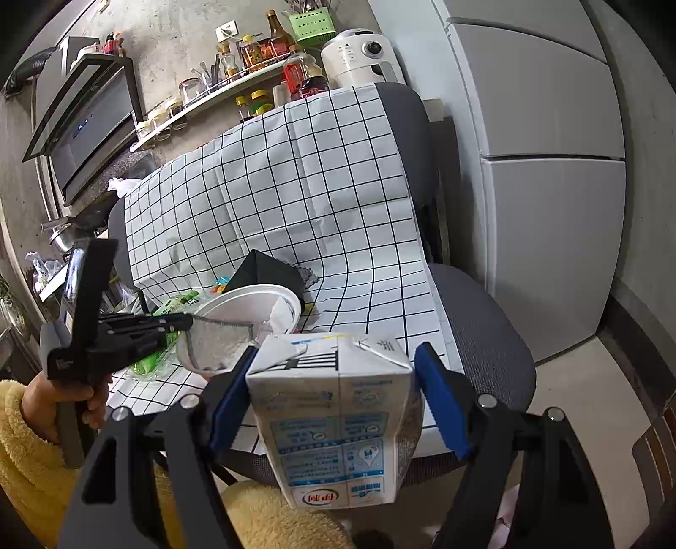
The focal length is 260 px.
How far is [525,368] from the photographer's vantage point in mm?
192

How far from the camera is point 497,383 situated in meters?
0.189

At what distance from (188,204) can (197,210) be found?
0.028 metres

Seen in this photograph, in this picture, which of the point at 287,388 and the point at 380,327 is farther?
the point at 380,327

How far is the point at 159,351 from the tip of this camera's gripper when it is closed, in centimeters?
15.9

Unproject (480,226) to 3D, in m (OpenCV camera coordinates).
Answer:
(0.311, -0.127, 0.497)

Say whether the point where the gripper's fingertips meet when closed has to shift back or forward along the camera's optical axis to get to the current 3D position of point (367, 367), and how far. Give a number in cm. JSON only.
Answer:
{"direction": "back", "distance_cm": 3.2}

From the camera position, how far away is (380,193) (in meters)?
0.425

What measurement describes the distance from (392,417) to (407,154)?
0.420m

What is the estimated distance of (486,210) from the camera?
1.445 ft

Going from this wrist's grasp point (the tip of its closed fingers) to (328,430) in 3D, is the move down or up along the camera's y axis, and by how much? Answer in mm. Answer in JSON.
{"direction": "down", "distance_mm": 24}

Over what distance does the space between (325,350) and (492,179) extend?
0.434 m

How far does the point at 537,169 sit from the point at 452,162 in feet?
0.688

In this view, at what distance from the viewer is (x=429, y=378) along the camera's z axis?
0.096 metres

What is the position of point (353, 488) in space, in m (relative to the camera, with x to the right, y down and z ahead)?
(0.008, 0.102, 0.102)

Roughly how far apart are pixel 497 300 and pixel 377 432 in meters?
0.517

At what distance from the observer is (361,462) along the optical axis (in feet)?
0.327

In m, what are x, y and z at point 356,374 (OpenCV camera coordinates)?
(0.007, 0.033, 0.093)

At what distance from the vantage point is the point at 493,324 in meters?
0.253

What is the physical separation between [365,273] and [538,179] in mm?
390

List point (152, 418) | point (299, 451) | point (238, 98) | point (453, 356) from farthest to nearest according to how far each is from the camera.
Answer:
1. point (238, 98)
2. point (453, 356)
3. point (299, 451)
4. point (152, 418)

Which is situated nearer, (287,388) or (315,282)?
(287,388)

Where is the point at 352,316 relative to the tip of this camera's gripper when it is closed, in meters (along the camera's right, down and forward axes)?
(0.019, 0.006, 0.224)

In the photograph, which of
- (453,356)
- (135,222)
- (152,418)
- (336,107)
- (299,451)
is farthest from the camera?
(135,222)

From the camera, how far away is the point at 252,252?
1.438 feet

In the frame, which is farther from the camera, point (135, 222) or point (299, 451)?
point (135, 222)

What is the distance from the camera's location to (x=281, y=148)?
426 millimetres
